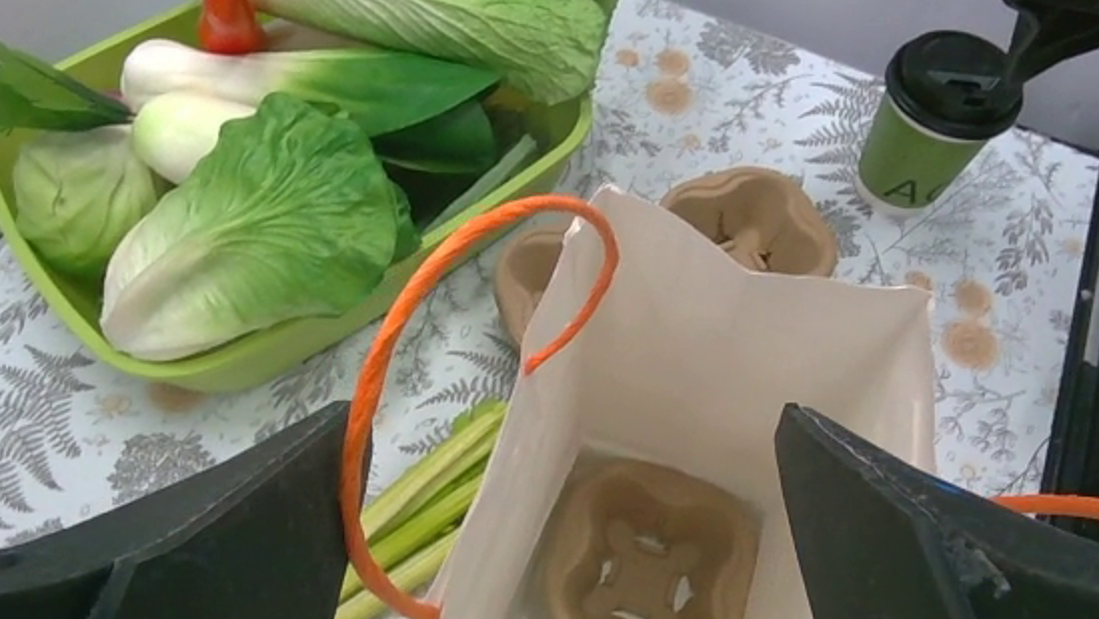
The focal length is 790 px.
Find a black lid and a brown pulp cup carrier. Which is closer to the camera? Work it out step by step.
Black lid: at (945, 79), depth ≈ 50.7 cm
Brown pulp cup carrier: at (647, 559), depth ≈ 44.7 cm
Depths: 44.7 < 50.7
Answer: brown pulp cup carrier
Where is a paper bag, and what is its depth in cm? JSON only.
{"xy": [731, 321], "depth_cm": 28.5}
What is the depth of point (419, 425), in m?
0.49
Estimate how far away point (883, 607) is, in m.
0.10
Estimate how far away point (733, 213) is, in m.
0.54
